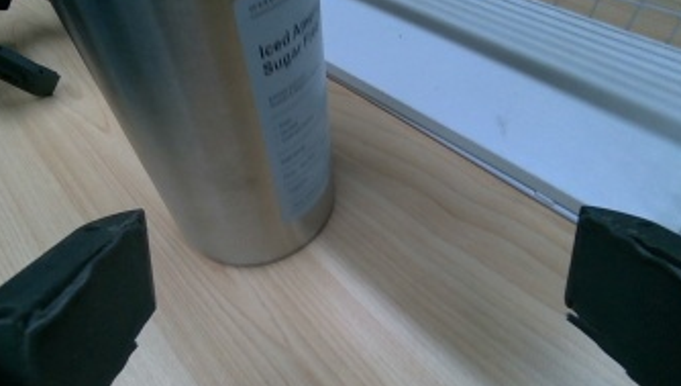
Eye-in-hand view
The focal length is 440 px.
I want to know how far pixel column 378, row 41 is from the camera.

Approximately 0.314m.

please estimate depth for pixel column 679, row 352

Approximately 0.067m.

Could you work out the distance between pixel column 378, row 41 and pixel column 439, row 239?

Approximately 0.159m.

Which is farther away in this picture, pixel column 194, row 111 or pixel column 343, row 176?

Pixel column 343, row 176.

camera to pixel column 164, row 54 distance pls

Approximately 0.129m.

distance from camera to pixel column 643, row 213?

Approximately 0.215m.

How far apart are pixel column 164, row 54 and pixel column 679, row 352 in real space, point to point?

Approximately 0.136m.

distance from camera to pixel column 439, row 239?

Approximately 0.227m.

